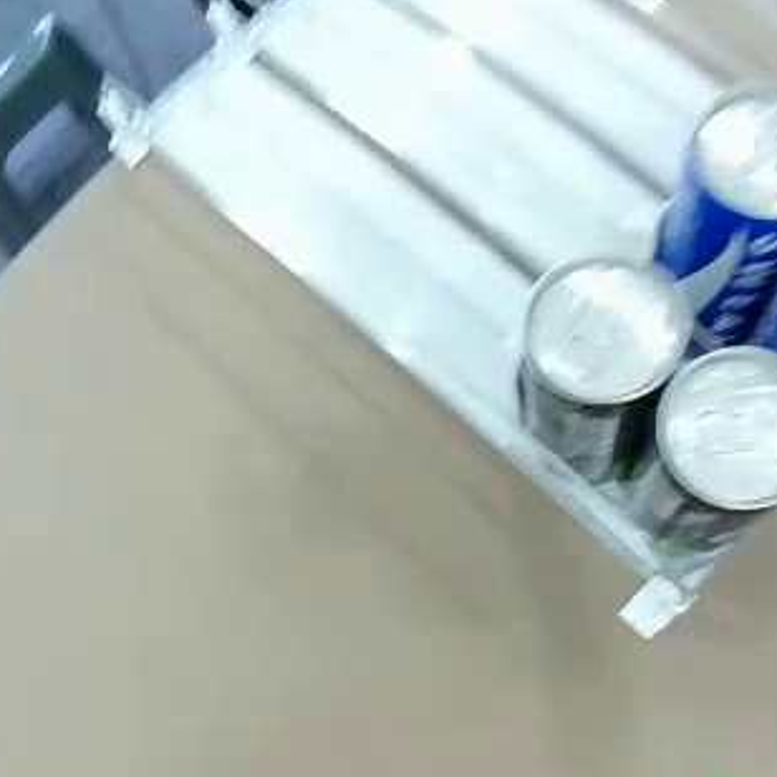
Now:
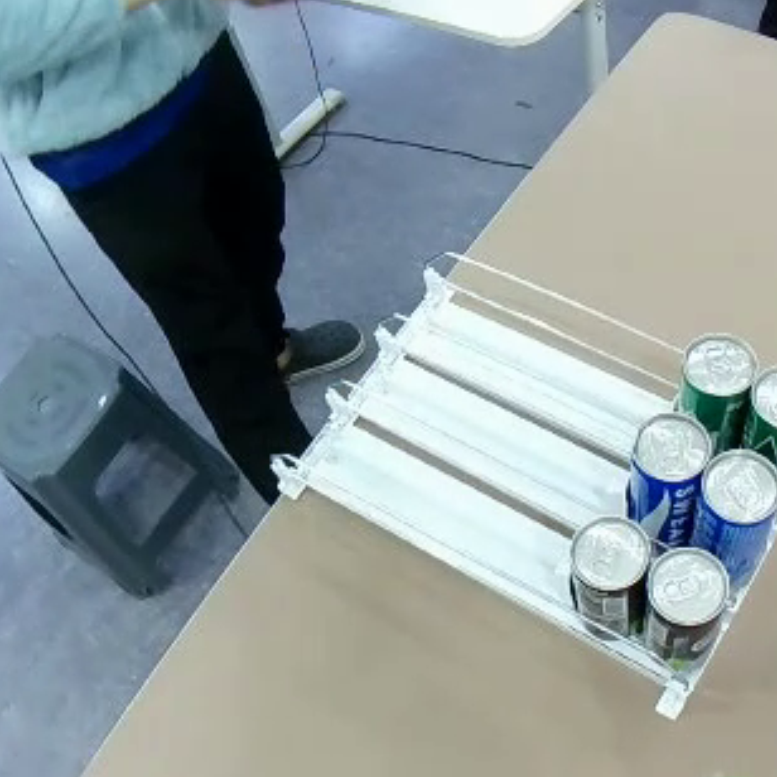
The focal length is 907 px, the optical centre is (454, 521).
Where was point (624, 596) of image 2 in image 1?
[612, 418]
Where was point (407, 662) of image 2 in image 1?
[242, 447]
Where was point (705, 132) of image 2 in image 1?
out of view
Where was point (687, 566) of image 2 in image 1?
[748, 387]
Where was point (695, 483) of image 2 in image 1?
out of view
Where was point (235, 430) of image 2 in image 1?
hidden
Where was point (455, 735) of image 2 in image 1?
[291, 582]
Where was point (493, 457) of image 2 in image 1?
[448, 145]
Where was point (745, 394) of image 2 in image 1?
out of view
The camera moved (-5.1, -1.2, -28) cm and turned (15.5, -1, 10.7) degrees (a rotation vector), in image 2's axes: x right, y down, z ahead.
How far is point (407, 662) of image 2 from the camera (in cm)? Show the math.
Match in image 1: (242, 447)
Lens distortion: small
With the camera's turn undone = (242, 447) rotated by (-15.5, 1, -10.7) degrees = (267, 733)
Parallax in x = 267 - 407 = -140 px
Pixels from centre = 267 - 454 = -187 px
Depth = (focal length * move right - pixels from centre * move ahead) / parallax = (907 * (-5.1) - (-187) * (-28)) / (-140) = (-4625.7 - 5236) / (-140) = -9861.7 / (-140) = 70.4 cm
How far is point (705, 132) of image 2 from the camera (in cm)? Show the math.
Match in image 1: out of view, so can't triangulate
Depth by eye ≈ 86.9 cm
